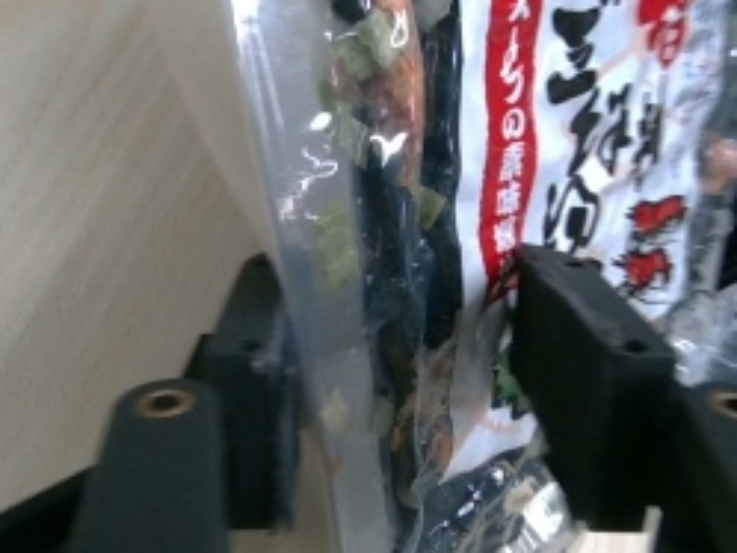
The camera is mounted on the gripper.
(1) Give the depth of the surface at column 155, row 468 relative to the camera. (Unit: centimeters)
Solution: 5.7
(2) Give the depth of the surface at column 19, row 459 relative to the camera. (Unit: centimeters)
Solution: 11.8
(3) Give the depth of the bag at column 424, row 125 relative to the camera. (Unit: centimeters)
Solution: 8.7
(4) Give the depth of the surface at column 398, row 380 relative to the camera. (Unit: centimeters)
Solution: 9.5
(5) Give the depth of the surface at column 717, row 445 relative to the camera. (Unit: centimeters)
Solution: 6.3
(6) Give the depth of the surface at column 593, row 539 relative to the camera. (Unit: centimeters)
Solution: 18.4
